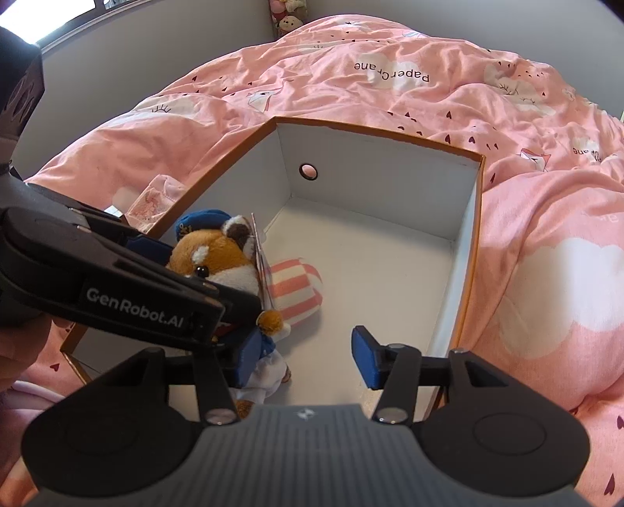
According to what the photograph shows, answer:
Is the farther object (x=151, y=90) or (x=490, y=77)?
(x=151, y=90)

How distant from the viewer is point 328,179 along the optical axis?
312 mm

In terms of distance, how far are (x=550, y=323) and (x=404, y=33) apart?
1085 millimetres

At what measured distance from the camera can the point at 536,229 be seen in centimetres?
22.1

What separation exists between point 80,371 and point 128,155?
1.133 feet

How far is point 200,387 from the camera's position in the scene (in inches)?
2.64

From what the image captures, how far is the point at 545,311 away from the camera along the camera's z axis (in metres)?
0.158

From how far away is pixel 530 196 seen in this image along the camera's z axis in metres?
0.249

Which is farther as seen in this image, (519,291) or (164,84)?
(164,84)

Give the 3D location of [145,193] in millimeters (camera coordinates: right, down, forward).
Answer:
(-190, -81, 302)

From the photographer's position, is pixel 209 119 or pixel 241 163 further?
pixel 209 119

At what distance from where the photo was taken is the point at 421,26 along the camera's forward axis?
1.288 meters

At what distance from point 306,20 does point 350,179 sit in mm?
2087

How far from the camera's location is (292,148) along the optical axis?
0.299m

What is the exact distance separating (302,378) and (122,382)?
0.607 feet

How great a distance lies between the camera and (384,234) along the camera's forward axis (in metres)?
0.305

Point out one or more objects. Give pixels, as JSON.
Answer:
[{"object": "pink-striped plush", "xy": [296, 291]}]

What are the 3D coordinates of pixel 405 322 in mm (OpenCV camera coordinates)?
(88, 54, 246)
